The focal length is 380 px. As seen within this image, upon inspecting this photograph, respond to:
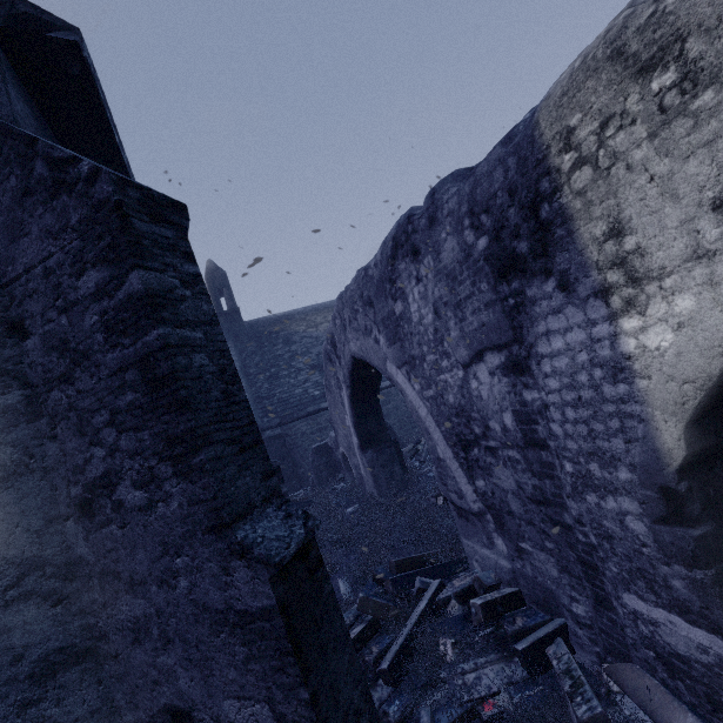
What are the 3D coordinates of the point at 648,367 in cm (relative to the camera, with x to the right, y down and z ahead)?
(152, 3, 200)

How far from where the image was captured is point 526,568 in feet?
12.7

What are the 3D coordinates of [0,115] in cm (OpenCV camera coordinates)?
(-315, -214, 328)

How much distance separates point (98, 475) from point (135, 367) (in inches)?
35.8

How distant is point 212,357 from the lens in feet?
9.45

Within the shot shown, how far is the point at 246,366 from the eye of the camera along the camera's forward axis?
1875 cm

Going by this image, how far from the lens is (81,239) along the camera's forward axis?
2.72 m

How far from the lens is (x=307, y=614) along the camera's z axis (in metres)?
2.53

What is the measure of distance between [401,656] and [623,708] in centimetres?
188

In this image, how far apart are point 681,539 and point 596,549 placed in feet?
2.60

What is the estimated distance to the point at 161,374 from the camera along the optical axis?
2.55m

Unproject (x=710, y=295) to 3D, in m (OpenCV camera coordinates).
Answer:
(1.53, -0.29, 1.66)

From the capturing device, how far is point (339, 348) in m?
8.30

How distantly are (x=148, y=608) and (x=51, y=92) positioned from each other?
5222mm

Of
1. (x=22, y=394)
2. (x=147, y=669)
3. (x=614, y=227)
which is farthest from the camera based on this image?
(x=22, y=394)

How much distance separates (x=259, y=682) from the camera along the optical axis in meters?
2.39

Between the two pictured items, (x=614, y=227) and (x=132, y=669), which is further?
(x=132, y=669)

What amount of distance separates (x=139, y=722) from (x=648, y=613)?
368cm

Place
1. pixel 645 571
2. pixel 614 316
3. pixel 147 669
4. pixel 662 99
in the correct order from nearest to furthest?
pixel 662 99
pixel 614 316
pixel 645 571
pixel 147 669

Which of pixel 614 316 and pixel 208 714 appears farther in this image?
pixel 208 714

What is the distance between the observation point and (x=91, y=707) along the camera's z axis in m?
2.76

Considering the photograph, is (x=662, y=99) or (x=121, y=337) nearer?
(x=662, y=99)

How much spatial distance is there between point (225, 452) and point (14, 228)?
2.44m
